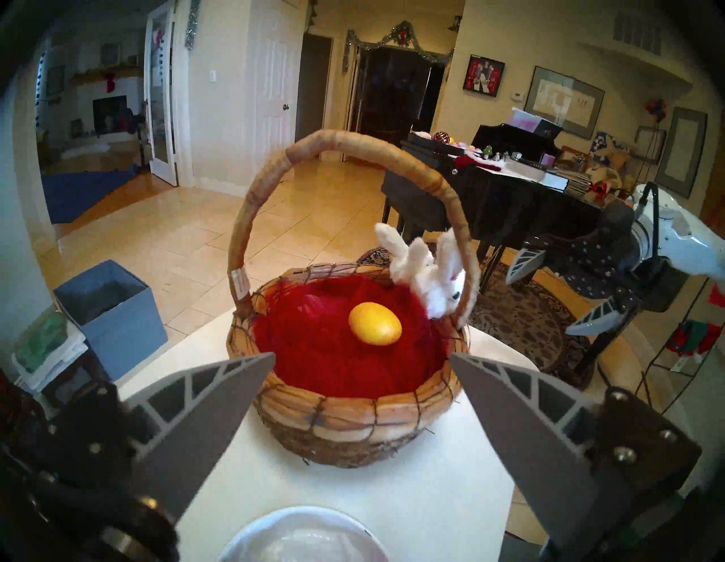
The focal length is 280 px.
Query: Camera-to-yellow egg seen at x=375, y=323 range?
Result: I'd estimate 26 cm.
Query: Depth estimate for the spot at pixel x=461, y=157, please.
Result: Maybe 101 cm.
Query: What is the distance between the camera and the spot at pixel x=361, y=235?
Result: Its depth is about 259 cm.
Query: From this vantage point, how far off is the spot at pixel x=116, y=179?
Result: It's 282 cm away.
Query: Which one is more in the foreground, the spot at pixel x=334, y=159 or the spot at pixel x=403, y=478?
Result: The spot at pixel x=403, y=478, I think.
